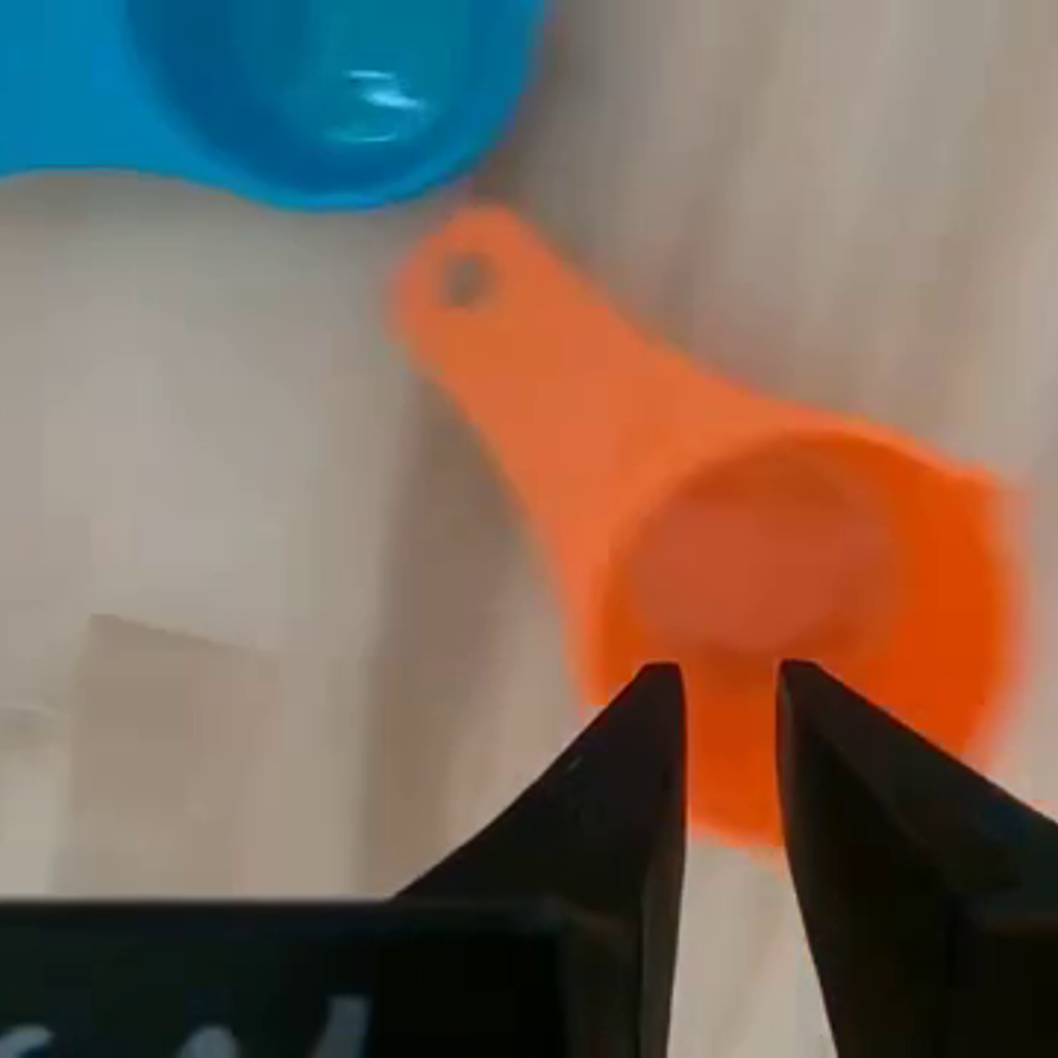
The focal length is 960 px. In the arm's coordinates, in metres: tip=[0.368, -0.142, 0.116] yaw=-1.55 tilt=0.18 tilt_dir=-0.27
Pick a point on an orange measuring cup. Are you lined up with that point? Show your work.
Orange measuring cup: at (762, 539)
Where the gripper would land: (666, 519)
Offset right in the picture: about 0.023 m
Offset up in the picture: about -0.005 m
Picture right, in the arm's axes = (cos(yaw), sin(yaw)) = (cos(-1.55), sin(-1.55)) = (0.021, -1.000)
Picture up, in the arm's axes = (-sin(yaw), cos(yaw)) = (1.000, 0.021)
Move = offset right * picture right + offset up * picture up = 0.023 * (0.021, -1.000) + (-0.005) * (1.000, 0.021) = (-0.005, -0.023) m
Goal = tip + move = (0.368, -0.142) + (-0.005, -0.023) = (0.363, -0.165) m
Distance to move = sqrt((-0.005)^2 + (-0.023)^2) = 0.024 m
Lined up (within 0.02 m)? 0.024 >= 0.02, so no
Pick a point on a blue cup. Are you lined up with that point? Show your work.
Blue cup: at (318, 104)
Where the gripper would land: (666, 519)
Offset right in the picture: about -0.067 m
Offset up in the picture: about 0.082 m
Picture right, in the arm's axes = (cos(yaw), sin(yaw)) = (cos(-1.55), sin(-1.55)) = (0.021, -1.000)
Picture up, in the arm's axes = (-sin(yaw), cos(yaw)) = (1.000, 0.021)
Move = offset right * picture right + offset up * picture up = -0.067 * (0.021, -1.000) + 0.082 * (1.000, 0.021) = (0.081, 0.069) m
Goal = tip + move = (0.368, -0.142) + (0.081, 0.069) = (0.449, -0.073) m
Distance to move = sqrt(0.081^2 + 0.069^2) = 0.106 m
Lined up (within 0.02 m)? 0.106 >= 0.02, so no
